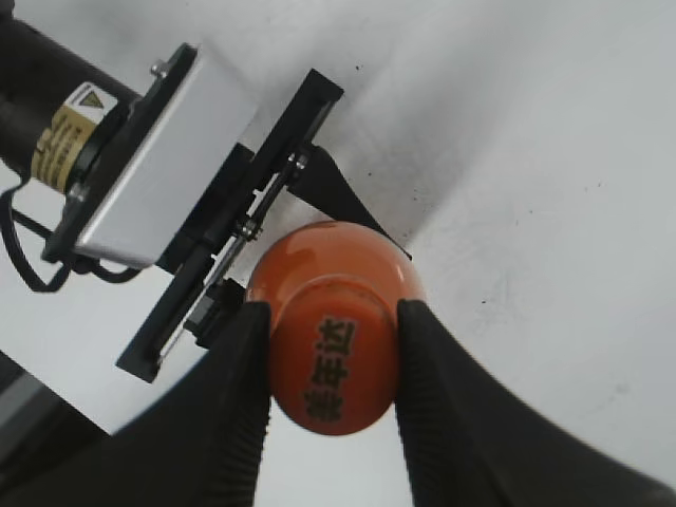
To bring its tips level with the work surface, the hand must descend 22.7 cm.
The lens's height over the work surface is 34.6 cm.
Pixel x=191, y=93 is 19.9 cm above the work surface.
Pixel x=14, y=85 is 14.9 cm above the work surface.
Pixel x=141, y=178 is 20.1 cm above the work surface.
